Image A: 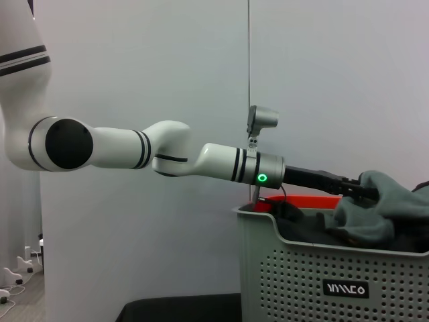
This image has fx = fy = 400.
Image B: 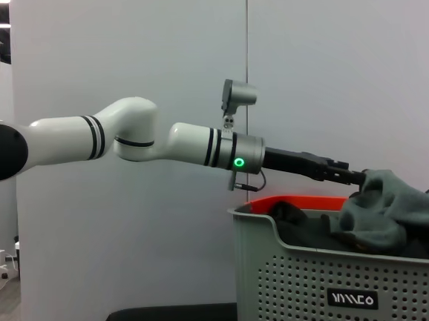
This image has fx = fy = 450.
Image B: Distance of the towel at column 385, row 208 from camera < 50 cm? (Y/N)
N
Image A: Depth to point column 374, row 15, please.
about 84.8 cm
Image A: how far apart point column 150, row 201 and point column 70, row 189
about 15.9 cm
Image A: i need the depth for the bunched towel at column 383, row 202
about 59.6 cm
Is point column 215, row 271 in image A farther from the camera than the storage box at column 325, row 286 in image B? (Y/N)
Y
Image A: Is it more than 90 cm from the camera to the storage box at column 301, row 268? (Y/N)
N
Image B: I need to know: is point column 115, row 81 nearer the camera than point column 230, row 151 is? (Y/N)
N
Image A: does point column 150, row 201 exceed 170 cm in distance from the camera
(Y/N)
N
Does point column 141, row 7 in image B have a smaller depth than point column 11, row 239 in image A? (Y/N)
Y
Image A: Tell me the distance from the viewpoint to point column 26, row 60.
about 48.5 cm
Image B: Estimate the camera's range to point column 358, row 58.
about 85.0 cm
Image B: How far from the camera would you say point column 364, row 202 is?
about 64.9 cm
